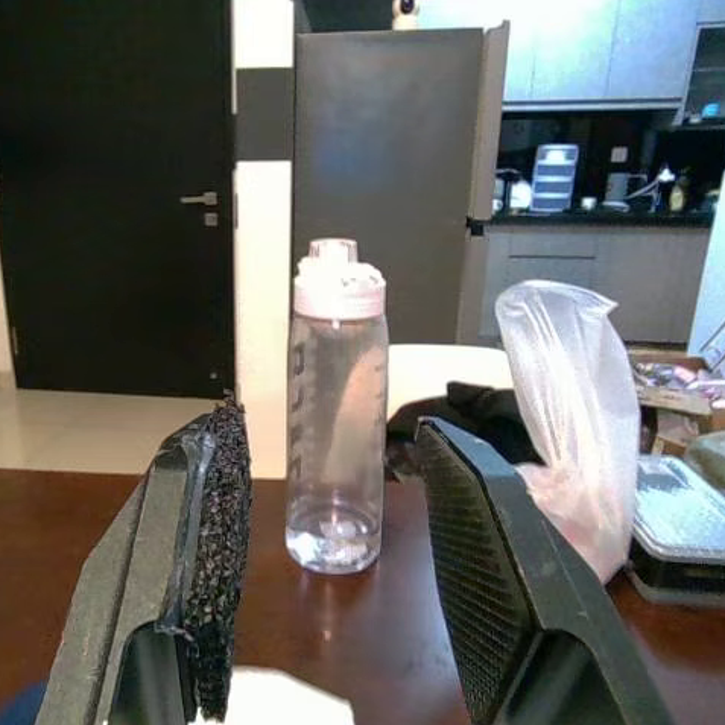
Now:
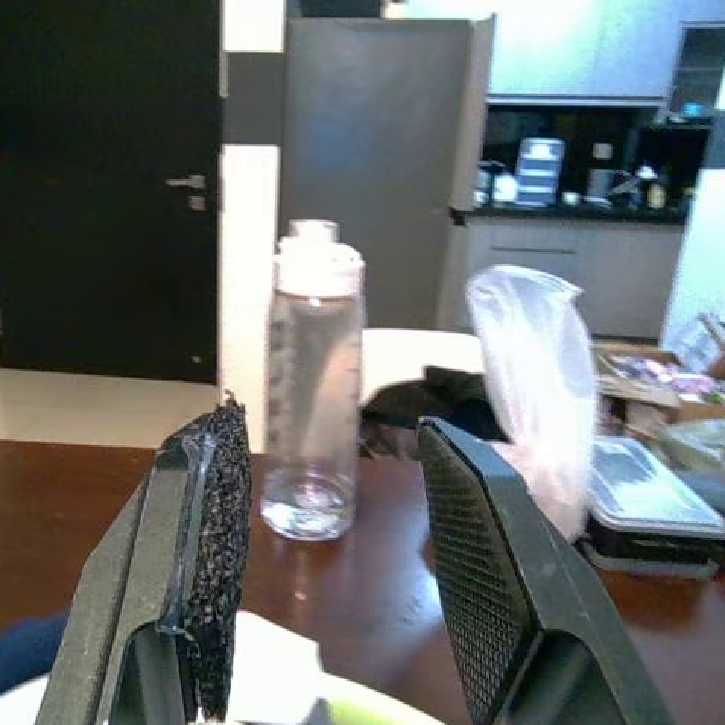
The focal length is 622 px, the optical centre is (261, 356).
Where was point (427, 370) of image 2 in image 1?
[451, 386]
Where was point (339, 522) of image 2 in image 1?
[366, 552]
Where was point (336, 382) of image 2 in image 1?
[359, 405]
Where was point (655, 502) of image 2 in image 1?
[704, 527]
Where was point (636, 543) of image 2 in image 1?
[686, 574]
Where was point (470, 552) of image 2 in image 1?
on the gripper
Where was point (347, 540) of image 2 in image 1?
[375, 572]
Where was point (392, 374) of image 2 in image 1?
[415, 391]
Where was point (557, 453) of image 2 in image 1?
[595, 476]
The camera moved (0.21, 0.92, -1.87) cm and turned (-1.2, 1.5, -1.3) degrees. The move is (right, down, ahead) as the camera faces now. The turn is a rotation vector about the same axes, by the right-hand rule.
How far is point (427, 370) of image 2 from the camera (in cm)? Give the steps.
Same point in image 1: (451, 386)
Lens distortion: small
Corrected for the turn = (451, 386) rotated by (1.2, -1.5, 1.3) degrees = (433, 377)
Shift in y = 377 − 370 = 7 px, too small to triangulate
Estimated depth ≈ 88.3 cm
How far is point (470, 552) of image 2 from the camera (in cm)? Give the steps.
Same point in image 1: it moves with the camera, so can't triangulate
Estimated depth ≈ 8.7 cm
